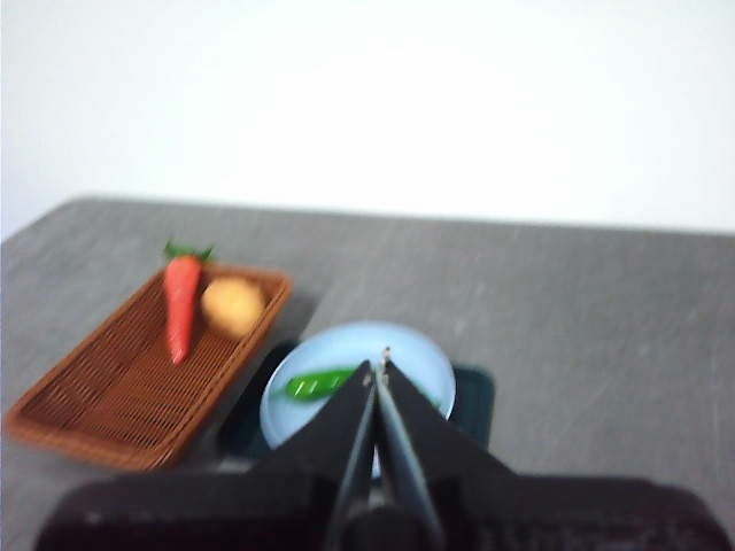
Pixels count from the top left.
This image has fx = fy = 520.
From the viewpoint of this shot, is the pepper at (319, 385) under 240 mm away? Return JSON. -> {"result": false}
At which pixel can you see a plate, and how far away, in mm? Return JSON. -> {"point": [424, 369], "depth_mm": 567}
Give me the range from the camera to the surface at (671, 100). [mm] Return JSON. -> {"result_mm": 680}
